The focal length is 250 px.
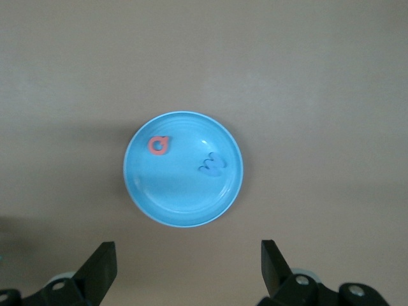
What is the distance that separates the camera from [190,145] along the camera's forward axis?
422 millimetres

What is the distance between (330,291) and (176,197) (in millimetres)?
346

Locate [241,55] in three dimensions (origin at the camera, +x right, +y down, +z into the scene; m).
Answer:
(0.059, -0.161, 0.404)

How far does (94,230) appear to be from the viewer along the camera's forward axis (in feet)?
1.479

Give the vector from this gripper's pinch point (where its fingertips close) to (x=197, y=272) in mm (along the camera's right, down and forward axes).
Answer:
(-4, 163, 298)

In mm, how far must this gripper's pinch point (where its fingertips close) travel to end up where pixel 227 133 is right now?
255

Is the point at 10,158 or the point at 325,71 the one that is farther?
the point at 10,158

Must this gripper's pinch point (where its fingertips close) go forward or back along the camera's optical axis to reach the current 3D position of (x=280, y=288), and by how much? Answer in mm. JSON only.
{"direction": "back", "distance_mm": 63}

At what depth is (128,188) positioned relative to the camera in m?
0.413

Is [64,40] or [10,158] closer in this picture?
[64,40]

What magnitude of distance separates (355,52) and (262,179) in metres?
0.260

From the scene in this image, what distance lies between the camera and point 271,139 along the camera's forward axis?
16.67 inches

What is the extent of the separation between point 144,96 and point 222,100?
13.2 centimetres

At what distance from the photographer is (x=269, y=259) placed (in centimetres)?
12.9

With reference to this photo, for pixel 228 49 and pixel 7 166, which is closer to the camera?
pixel 228 49

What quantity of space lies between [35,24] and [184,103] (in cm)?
27.2

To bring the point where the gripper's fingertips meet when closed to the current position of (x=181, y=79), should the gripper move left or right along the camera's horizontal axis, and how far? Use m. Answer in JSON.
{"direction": "left", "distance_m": 0.029}

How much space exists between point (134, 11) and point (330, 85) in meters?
0.343

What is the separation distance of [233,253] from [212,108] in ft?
0.882

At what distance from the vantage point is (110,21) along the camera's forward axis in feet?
1.304

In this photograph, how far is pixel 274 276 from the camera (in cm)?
12.1

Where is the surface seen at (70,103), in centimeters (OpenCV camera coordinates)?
(-23.0, -8.6, 41.7)

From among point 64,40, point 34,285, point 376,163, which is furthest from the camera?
point 34,285

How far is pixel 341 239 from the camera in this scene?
0.450 meters

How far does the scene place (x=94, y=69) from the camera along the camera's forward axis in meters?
0.409

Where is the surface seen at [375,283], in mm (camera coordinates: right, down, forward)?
(323, 246, 463)

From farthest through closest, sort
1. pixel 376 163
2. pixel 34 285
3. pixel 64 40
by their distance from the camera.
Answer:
pixel 34 285 > pixel 376 163 > pixel 64 40
